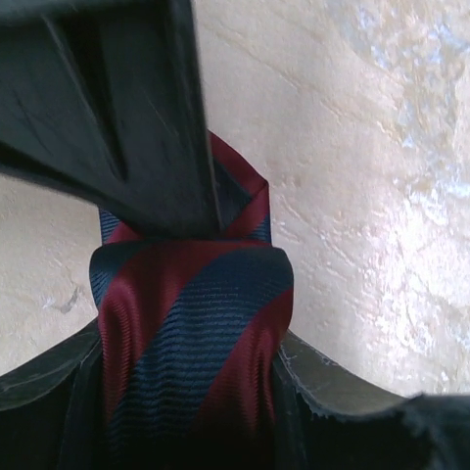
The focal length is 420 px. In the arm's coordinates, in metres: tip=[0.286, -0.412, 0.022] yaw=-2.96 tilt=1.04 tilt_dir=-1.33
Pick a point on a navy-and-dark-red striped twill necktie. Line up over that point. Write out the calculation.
Navy-and-dark-red striped twill necktie: at (194, 298)
Going straight down, the gripper lands at: (195, 306)
Offset right in the picture ≈ 0.006 m
Offset up in the picture ≈ 0.001 m
Picture right, in the arm's axes = (cos(yaw), sin(yaw)) = (cos(-2.96), sin(-2.96)) = (-0.984, -0.181)
Picture up, in the arm's axes = (-sin(yaw), cos(yaw)) = (0.181, -0.984)
Move = offset right × picture right + offset up × picture up = 0.006 × (-0.984, -0.181) + 0.001 × (0.181, -0.984) = (-0.006, -0.002) m
Goal = tip + move = (0.286, -0.412) + (-0.006, -0.002) = (0.280, -0.414) m
Distance to move = √((-0.006)² + (-0.002)²) = 0.006 m
Lined up before the move (within 0.02 m)? 0.006 < 0.02, so yes
